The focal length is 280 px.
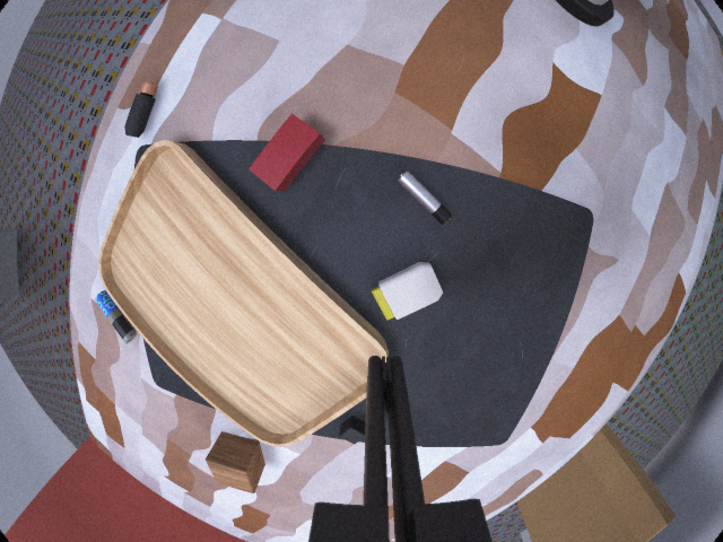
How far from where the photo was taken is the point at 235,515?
339 millimetres

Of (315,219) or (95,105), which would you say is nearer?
(315,219)

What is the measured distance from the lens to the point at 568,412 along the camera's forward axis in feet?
0.792

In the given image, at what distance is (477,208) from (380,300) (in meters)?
0.100

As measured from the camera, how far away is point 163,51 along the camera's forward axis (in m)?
0.158

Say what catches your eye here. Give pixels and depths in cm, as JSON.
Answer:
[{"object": "battery", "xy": [425, 198], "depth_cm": 17.9}, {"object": "plug", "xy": [408, 290], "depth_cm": 19.4}, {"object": "block", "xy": [287, 154], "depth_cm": 16.6}, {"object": "cube", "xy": [353, 429], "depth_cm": 22.4}, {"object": "tray", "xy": [232, 302], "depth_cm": 21.3}]

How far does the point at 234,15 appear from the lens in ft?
0.498

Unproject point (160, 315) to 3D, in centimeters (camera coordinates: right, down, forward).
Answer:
(-19.9, 4.4, 22.2)

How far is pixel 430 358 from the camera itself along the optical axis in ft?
0.728

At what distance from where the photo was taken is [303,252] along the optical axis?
0.666 feet

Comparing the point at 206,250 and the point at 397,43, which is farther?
the point at 206,250

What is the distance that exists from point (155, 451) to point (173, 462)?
0.124 ft

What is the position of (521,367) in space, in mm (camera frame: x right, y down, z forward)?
(153, 92, 223)

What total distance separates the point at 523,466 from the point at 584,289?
26.2 centimetres

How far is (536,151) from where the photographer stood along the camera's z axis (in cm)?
17.6

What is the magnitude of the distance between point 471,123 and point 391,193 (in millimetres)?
83

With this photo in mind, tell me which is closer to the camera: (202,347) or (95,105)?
(202,347)

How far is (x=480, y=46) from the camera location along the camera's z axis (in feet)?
0.510
